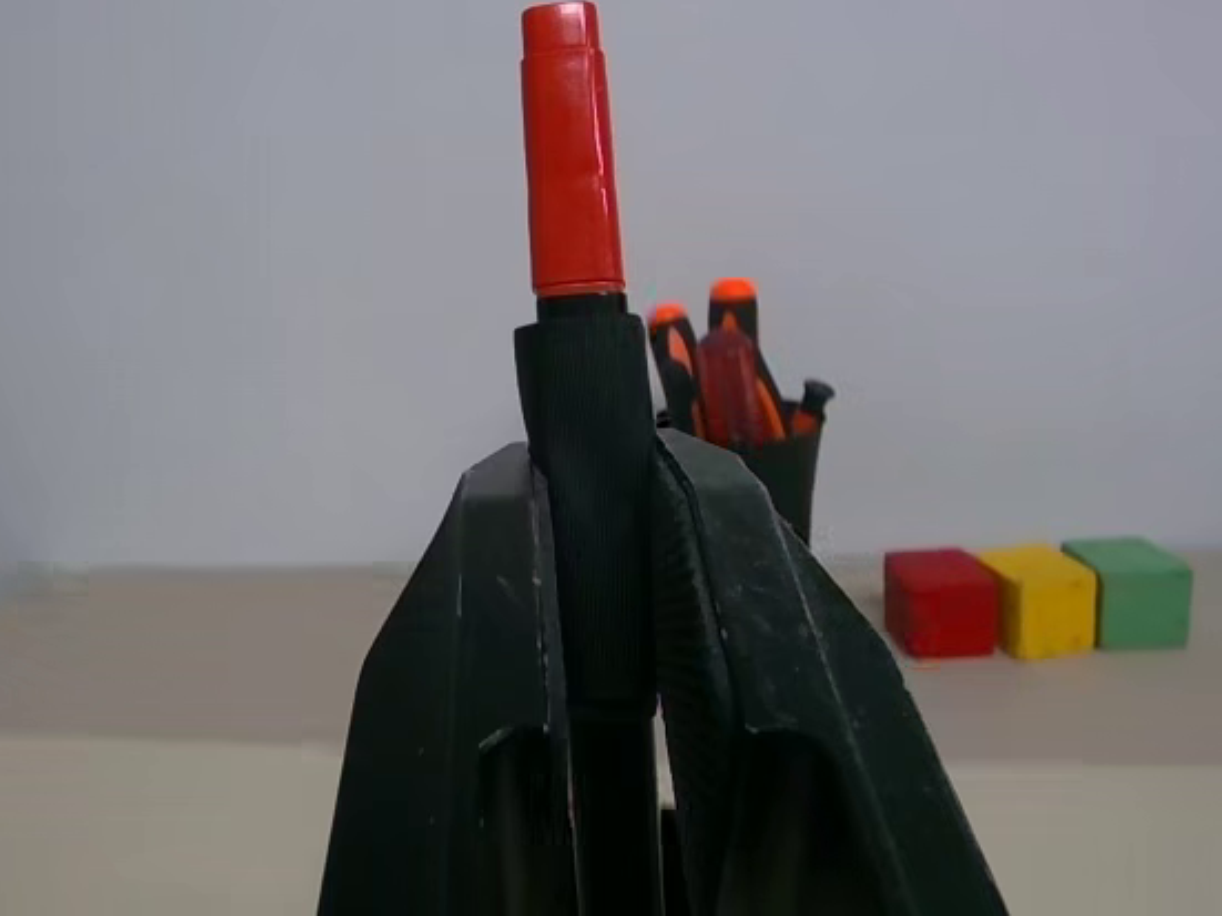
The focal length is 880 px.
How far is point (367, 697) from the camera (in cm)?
6.4
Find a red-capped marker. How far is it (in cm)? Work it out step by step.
Pixel: (568, 160)
Opposite edges: (555, 2), (579, 294)
Size in pixels = sqrt((579 - 555)**2 + (294 - 2)**2) = 293 px
Actual size ~ 3.4 cm
Distance = focal length * actual size / size in pixels = 880 * 3.4 / 293 = 10.2 cm
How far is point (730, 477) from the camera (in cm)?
8.1
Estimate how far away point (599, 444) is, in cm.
9.1
